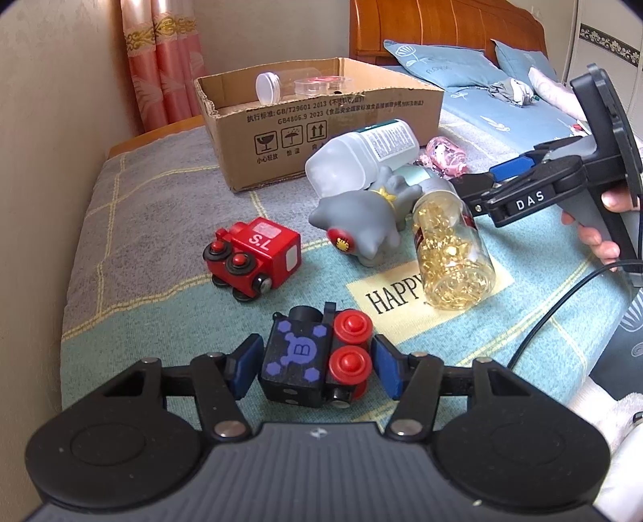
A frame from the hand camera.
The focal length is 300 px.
depth to the black toy train at column 310, row 361: 12.1 cm
depth to the spot at pixel column 227, row 24: 93.1 cm
far object the gold-capsule bottle at column 454, row 256 vs the cardboard box at column 322, row 120: the cardboard box
the red toy train at column 253, row 256 observed depth: 17.6 cm
viewer distance to the spot at pixel column 164, row 313: 17.9 cm
the black toy train at column 310, row 361 / the cardboard box at column 322, row 120 distance: 21.2 cm
the spot at pixel column 425, row 368-to-spot at pixel column 120, row 181 depth gap: 20.3 cm
